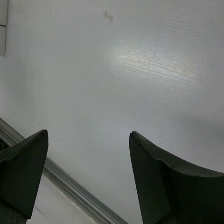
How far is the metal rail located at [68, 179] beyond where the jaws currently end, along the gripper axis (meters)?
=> 0.092 m along the approach axis.
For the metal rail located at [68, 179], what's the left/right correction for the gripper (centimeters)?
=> Looks like 6.6 cm to the left.
